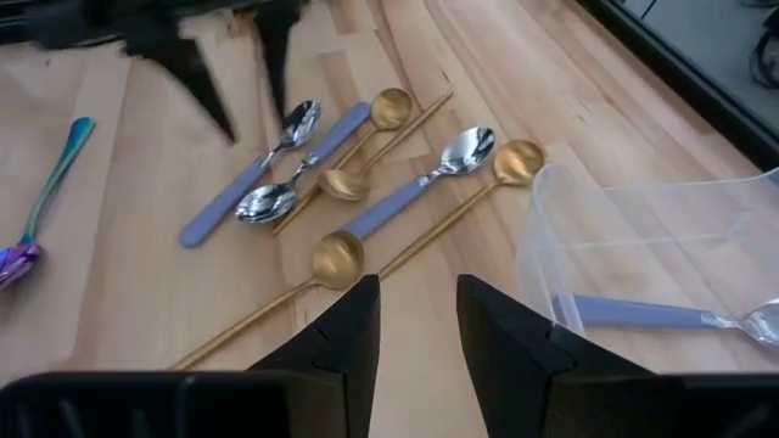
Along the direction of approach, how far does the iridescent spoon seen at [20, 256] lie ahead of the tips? 14.6 centimeters
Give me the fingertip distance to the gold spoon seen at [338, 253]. 15.9 centimeters
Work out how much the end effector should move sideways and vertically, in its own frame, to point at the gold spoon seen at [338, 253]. left: 4.3 centimeters, down: 5.7 centimeters
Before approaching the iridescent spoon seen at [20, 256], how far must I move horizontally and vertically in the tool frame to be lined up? left: 26.3 centimeters, down: 6.1 centimeters
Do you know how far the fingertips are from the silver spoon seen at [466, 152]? 22.7 centimeters
